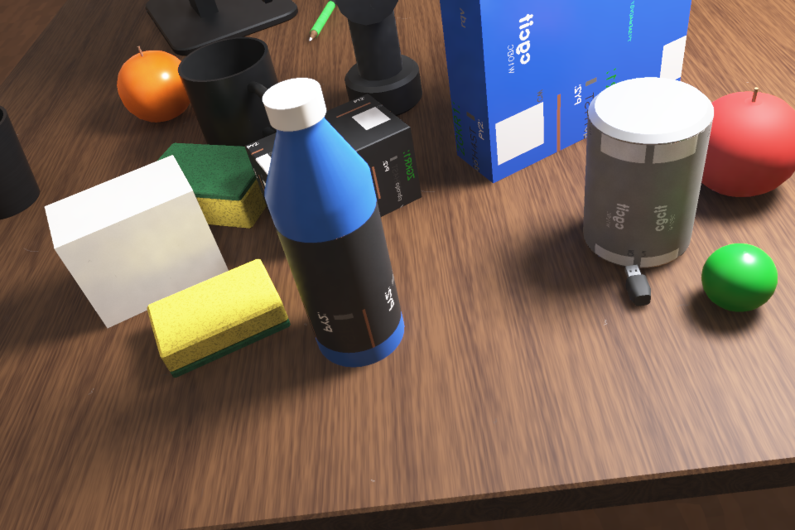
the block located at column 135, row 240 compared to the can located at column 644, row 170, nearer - the can
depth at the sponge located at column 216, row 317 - 47.0cm
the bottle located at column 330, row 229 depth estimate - 37.1cm
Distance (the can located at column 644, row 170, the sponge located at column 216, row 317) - 29.5cm
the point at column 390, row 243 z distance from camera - 53.6cm
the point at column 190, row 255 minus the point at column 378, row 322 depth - 8.3cm
